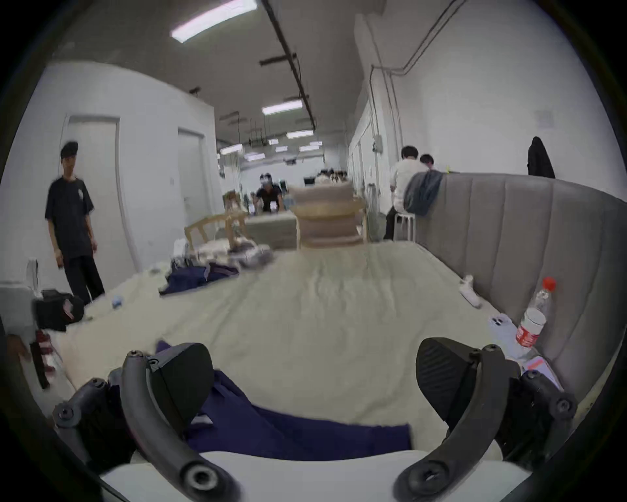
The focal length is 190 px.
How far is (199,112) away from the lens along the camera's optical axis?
2521mm

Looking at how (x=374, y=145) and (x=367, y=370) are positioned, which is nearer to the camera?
(x=367, y=370)

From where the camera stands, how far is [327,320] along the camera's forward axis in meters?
0.474

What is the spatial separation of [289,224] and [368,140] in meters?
3.847

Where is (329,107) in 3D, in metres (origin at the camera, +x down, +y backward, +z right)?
(-6.242, -6.458, 0.686)

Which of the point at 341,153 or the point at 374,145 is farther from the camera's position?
the point at 341,153

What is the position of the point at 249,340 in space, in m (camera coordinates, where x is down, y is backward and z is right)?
(0.224, -0.420, -0.163)

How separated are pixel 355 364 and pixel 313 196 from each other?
1.002 metres

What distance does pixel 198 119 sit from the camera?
2.552 metres

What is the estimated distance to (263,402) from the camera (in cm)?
25.8

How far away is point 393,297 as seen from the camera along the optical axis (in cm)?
52.3

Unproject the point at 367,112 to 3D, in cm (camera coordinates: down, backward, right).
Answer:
(-353.7, -375.4, 137.8)

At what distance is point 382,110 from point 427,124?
0.969 m

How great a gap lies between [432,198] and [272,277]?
782 millimetres

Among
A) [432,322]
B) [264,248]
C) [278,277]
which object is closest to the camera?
[432,322]

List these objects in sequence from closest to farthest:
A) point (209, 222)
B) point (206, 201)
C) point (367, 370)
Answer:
point (367, 370)
point (209, 222)
point (206, 201)

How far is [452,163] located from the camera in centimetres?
194.6

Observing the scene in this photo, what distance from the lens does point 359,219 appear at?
1.263m

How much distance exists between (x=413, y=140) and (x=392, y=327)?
3.783 meters

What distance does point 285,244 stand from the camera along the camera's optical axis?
221.0 cm

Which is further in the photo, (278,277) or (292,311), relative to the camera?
(278,277)

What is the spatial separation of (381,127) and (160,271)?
13.557 feet

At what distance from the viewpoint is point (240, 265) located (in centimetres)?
91.7
